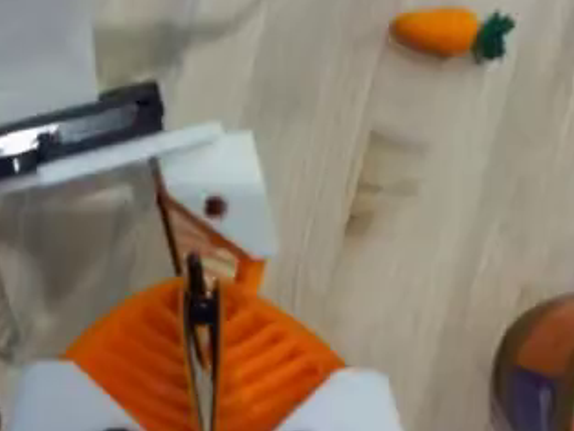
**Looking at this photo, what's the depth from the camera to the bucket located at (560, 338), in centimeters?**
Approximately 44.3cm.

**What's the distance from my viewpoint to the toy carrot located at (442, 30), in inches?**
Approximately 17.5in.

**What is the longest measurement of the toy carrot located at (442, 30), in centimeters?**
Approximately 7.4cm.

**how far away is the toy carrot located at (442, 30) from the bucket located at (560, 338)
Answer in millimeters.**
Approximately 218mm.

